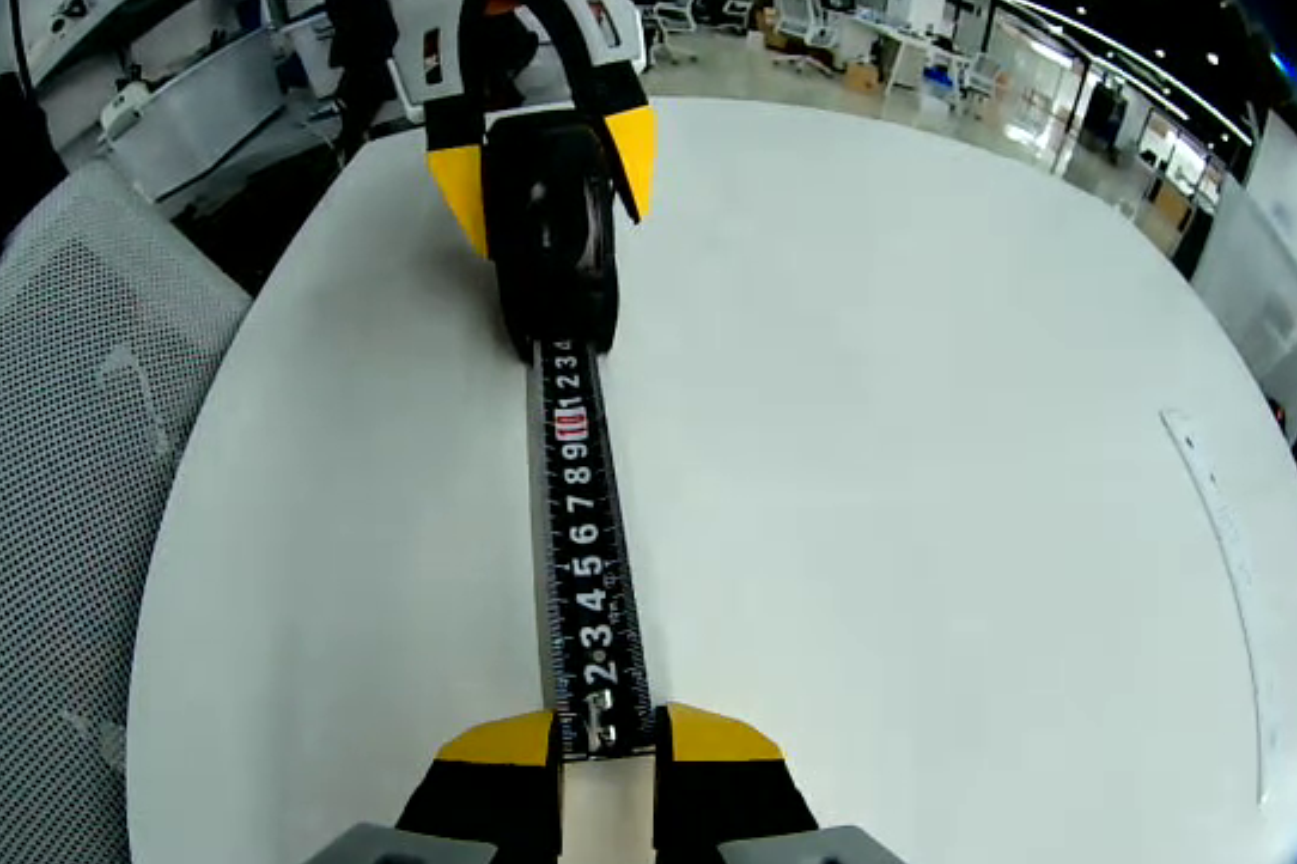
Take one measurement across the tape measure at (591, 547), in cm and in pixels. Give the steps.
True size ≈ 2.4 cm
Endpoints: (539, 556), (625, 542)
Apparent size = √((625 - 539)² + (556 - 542)²) = 87 px
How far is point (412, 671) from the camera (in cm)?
13.1
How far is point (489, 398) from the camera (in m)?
0.18
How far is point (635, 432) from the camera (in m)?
0.17
